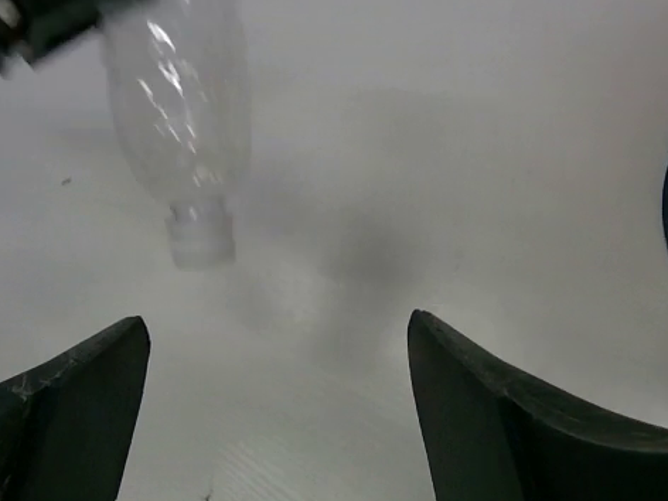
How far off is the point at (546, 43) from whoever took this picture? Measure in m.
Its depth is about 0.380 metres.
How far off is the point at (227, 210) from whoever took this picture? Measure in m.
Its depth is about 0.433 metres.
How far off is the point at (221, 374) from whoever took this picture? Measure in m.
Its depth is about 0.386 metres.
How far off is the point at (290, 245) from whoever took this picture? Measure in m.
Its depth is about 0.400 metres.
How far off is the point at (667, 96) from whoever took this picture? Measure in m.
Its depth is about 0.340 metres.
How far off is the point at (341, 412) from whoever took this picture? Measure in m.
Its depth is about 0.346 metres.
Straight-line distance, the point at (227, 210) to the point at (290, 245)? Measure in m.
About 0.068 metres apart.
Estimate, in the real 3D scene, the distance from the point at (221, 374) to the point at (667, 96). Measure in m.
0.330 metres or so.
